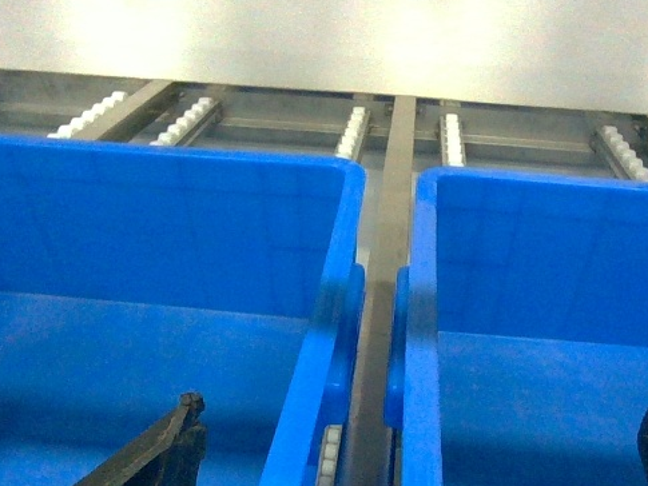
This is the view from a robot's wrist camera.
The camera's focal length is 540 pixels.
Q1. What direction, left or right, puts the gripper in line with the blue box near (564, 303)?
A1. The side of the gripper that the blue box near (564, 303) is on is the right.

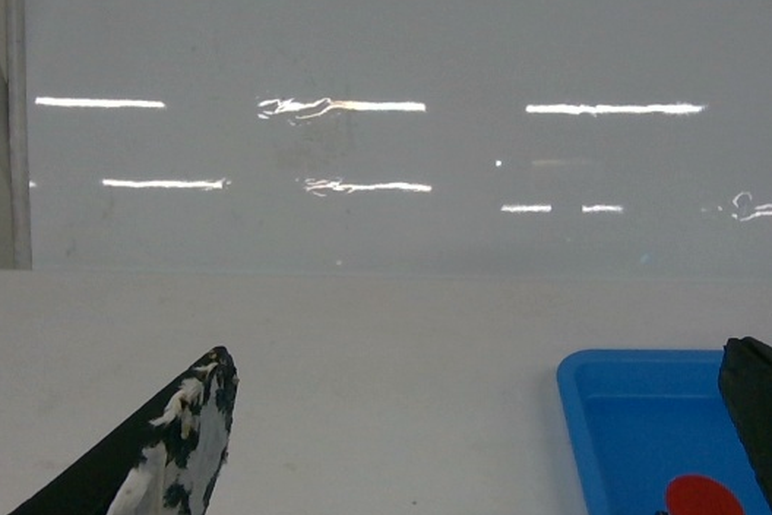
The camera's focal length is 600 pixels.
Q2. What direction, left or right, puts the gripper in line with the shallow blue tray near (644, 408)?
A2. The side of the gripper that the shallow blue tray near (644, 408) is on is the right.

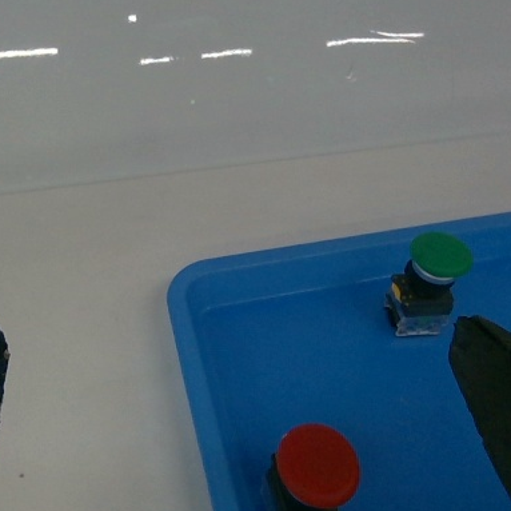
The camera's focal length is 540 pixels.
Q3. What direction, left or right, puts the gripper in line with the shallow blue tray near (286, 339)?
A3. The side of the gripper that the shallow blue tray near (286, 339) is on is the right.

